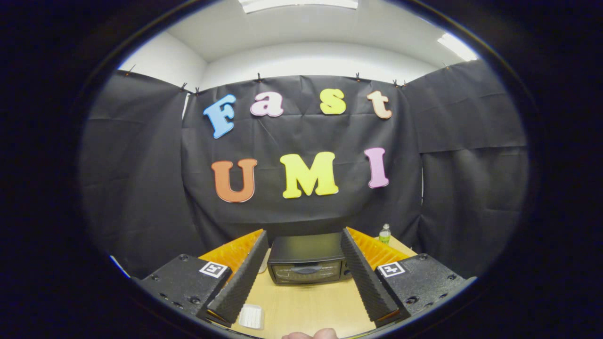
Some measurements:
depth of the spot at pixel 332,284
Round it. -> Approx. 19 inches.
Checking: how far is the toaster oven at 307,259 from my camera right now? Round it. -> Approx. 18 inches.
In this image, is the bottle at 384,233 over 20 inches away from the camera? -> Yes.
